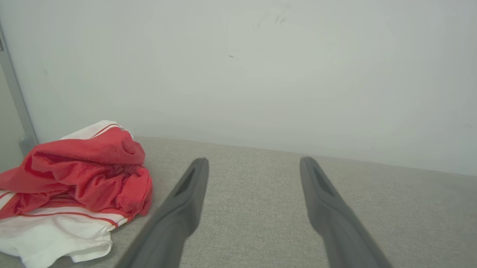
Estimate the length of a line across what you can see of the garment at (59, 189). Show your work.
True span: about 12.8 cm
Edge pixels: (42, 144), (86, 260)
Span in the image = sqrt((86 - 42)^2 + (260 - 144)^2) = 124 px
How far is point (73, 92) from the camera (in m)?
0.637
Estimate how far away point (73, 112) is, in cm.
66.5
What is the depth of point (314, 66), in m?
0.568
